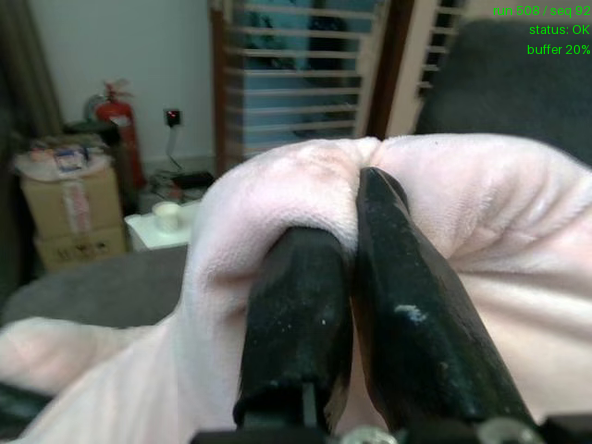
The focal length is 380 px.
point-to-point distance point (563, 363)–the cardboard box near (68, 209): 116.4 cm
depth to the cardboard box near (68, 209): 102.5 cm
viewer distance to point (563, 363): 9.2 cm
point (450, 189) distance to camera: 8.5 cm
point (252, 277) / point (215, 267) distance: 0.7 cm
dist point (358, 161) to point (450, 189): 2.2 cm
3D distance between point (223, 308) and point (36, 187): 111.9 cm
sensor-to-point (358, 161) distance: 8.8 cm
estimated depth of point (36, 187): 97.0 cm
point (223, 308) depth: 7.4 cm
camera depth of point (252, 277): 7.2 cm
